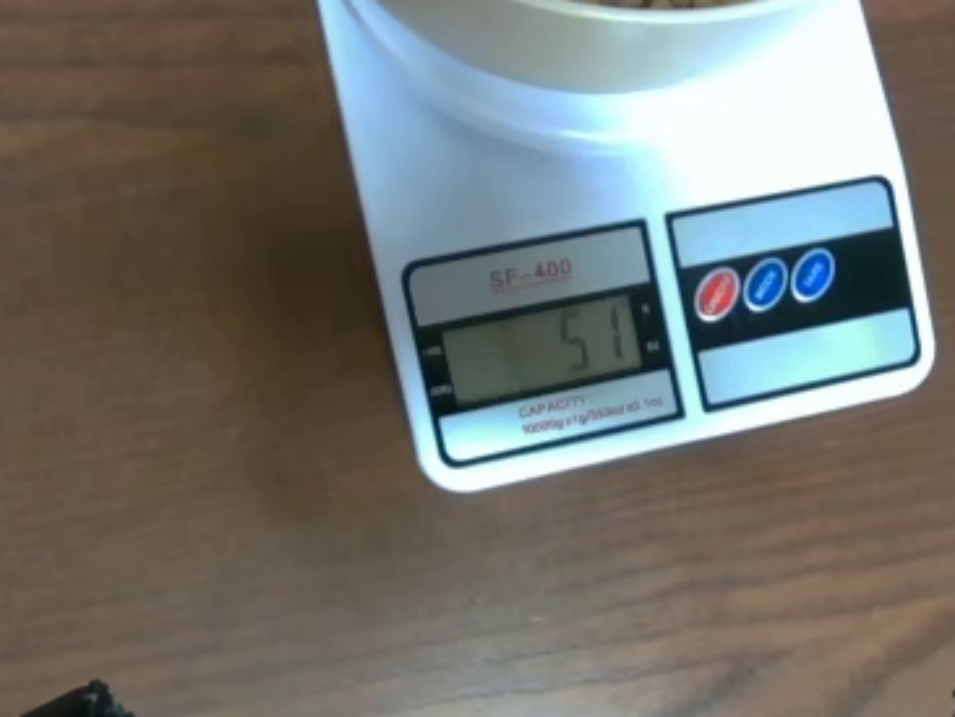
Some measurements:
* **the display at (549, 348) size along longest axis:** 0.050 metres.
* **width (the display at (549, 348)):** 0.019 metres.
